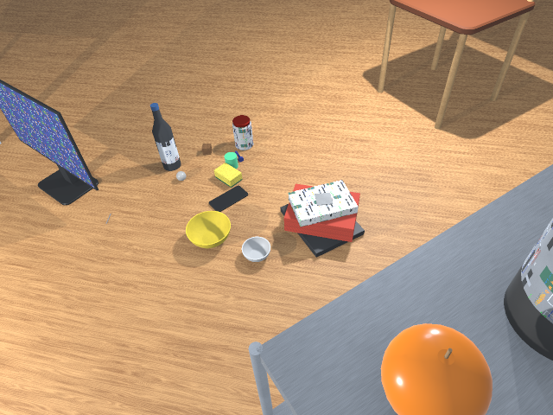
<question>I want to know how far the tile at (323,199) is from the camera. [feet] Digits only.</question>
<answer>4.7</answer>
<question>The tile at (323,199) and the monitor at (49,143): distance, in feet? Digits only.</question>
<answer>3.4</answer>
<question>At what distance from the camera does the phone at (228,199) appear, in feet? Digits only.</question>
<answer>5.3</answer>
<question>Judging from the image, how far is the phone at (228,199) from the bottle at (164,141), in feet? Digits only.</question>
<answer>1.1</answer>
<question>the depth at the monitor at (49,143), in feet? Digits only.</question>
<answer>5.0</answer>
<question>what's the real distance point (222,220) to point (520,277)
[feet] Digits only.</question>
<answer>4.1</answer>
